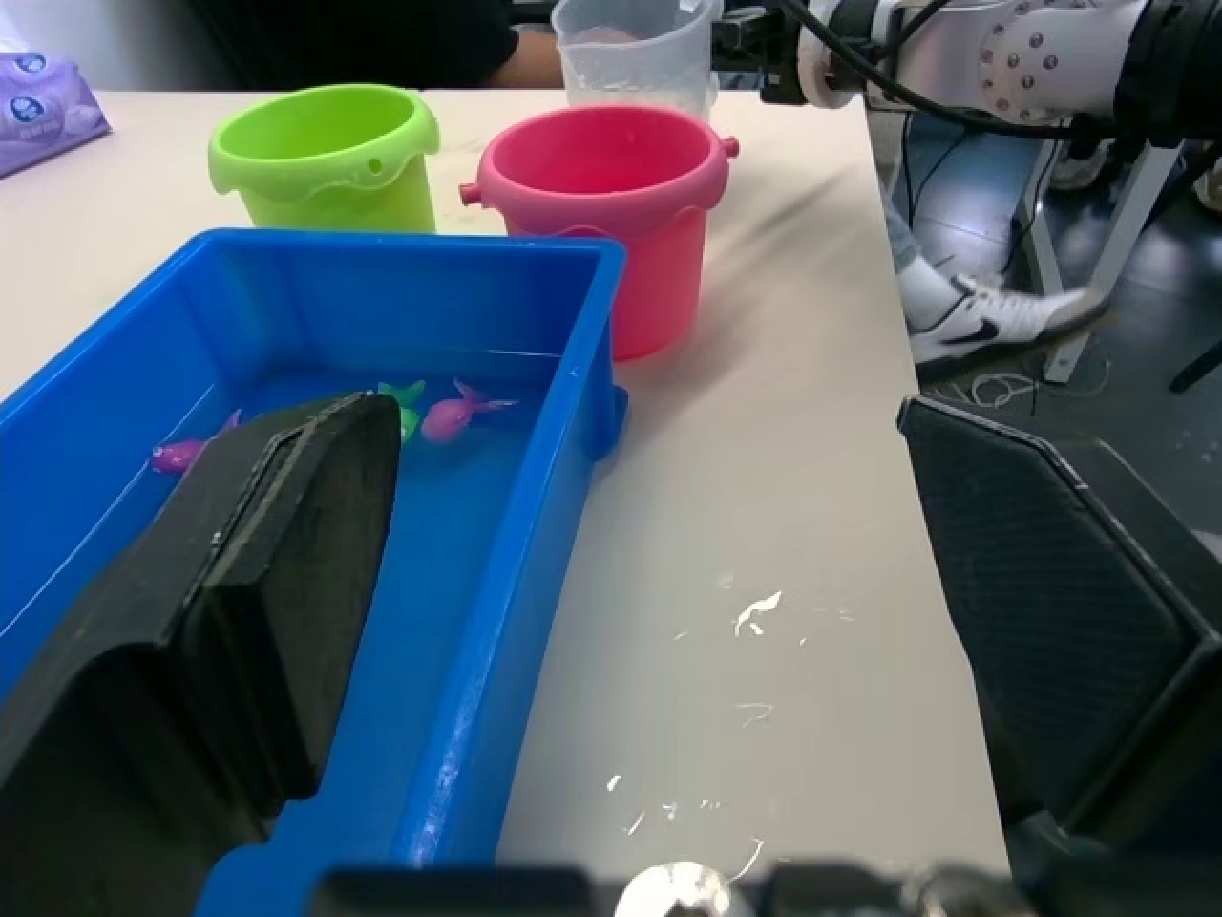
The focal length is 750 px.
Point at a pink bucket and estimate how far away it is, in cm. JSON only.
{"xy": [631, 172], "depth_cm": 37.3}
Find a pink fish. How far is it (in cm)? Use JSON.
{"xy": [447, 419], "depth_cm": 32.5}
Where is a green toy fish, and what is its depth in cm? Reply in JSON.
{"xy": [413, 390], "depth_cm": 33.9}
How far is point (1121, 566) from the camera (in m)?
0.060
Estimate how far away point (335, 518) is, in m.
0.072
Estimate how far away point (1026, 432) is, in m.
0.075
